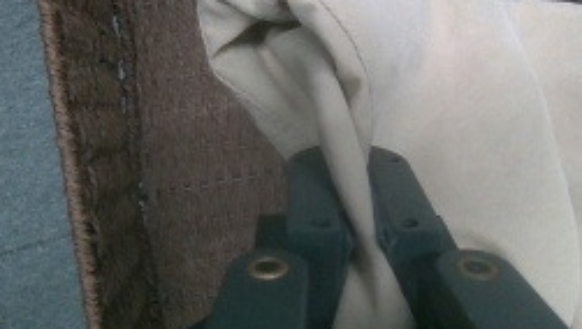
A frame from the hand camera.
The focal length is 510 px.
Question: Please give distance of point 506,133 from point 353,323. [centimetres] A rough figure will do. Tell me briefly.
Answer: As the crow flies, point 506,133 to point 353,323 is 9 centimeters.

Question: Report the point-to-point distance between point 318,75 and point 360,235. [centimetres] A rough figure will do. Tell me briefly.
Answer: The Euclidean distance from point 318,75 to point 360,235 measures 4 centimeters.

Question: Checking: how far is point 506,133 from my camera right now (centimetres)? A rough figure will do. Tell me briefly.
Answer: Point 506,133 has a depth from the camera of 15 centimeters.

